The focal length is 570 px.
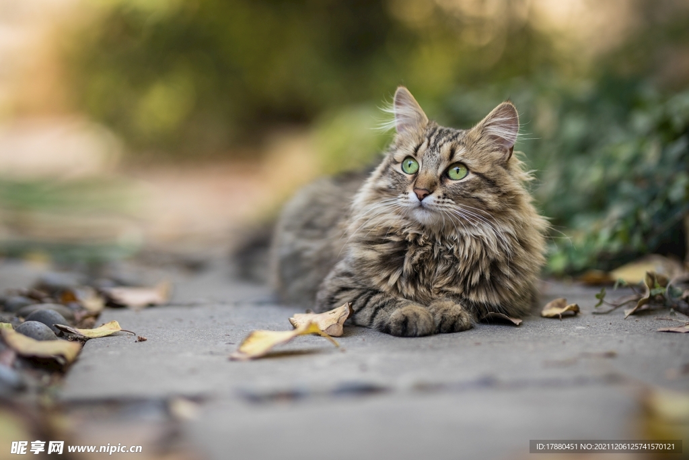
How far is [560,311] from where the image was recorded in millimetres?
2322

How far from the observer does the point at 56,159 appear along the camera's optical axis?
8.52 m

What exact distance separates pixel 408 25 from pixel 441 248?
6070 mm

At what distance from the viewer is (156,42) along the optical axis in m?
8.48

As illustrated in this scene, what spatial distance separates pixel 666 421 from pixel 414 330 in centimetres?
91

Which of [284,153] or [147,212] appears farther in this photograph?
[284,153]

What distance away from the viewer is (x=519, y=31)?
6660mm

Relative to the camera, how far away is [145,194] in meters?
4.84

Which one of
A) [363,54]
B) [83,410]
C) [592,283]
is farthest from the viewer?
[363,54]

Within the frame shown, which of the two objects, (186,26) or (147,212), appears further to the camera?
(186,26)

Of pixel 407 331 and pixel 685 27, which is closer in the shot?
pixel 407 331

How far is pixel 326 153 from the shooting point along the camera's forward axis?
20.4ft

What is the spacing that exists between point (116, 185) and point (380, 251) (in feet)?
9.95

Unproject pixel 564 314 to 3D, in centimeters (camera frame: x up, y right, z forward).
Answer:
(-35, 92, 238)

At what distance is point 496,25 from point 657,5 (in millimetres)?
2181

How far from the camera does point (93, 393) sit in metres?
1.45

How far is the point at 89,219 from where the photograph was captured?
17.7 feet

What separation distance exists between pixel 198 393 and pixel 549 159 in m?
3.65

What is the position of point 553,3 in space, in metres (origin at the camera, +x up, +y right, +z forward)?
(2.78, 2.57, 6.95)

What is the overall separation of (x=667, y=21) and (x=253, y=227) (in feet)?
17.6

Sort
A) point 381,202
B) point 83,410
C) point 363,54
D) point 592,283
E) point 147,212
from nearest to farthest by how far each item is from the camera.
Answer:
point 83,410
point 381,202
point 592,283
point 147,212
point 363,54

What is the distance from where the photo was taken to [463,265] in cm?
234

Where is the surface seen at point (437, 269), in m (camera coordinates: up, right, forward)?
(-0.16, 0.39, 2.36)
